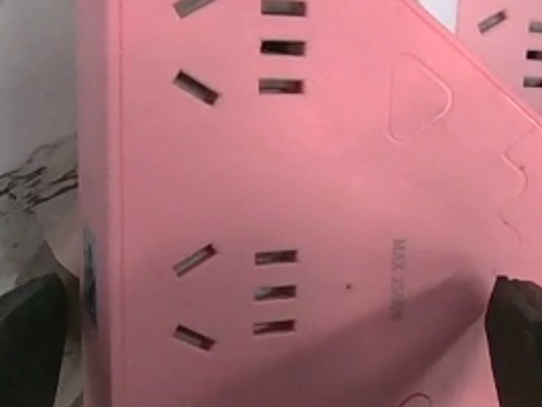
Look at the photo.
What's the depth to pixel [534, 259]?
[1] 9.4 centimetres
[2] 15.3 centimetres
[2] 15.3 centimetres
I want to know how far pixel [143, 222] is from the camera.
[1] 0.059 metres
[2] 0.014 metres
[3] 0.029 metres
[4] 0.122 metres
[4] 0.122 metres
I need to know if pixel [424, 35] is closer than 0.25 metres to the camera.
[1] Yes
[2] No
[1] Yes
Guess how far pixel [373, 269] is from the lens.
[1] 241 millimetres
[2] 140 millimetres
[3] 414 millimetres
[2] 140 millimetres
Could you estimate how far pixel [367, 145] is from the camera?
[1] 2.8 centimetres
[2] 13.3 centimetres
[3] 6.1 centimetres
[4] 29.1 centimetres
[2] 13.3 centimetres
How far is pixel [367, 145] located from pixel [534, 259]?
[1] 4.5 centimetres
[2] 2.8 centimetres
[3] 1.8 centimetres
[1] 4.5 centimetres
